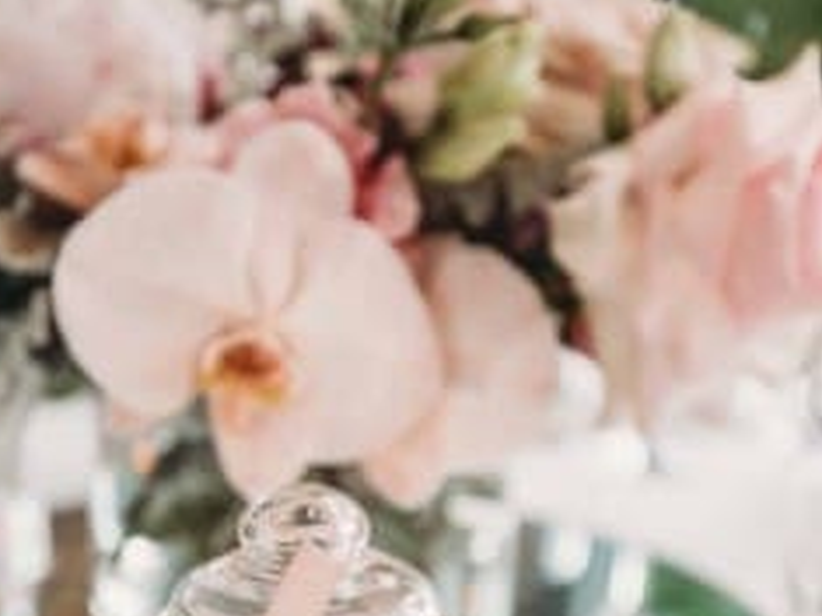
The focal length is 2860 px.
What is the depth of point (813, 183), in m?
0.647
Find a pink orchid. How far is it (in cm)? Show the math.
Pixel: (253, 309)
Edges: (82, 222), (435, 400)
Apparent size = sqrt((435 - 82)^2 + (400 - 222)^2) = 395 px
Physical size ≈ 9.0 cm
Depth = focal length * physical size / apparent size = 2860 * 9.0 / 395 = 65.2 cm
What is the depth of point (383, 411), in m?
0.663
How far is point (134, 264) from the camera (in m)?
0.640
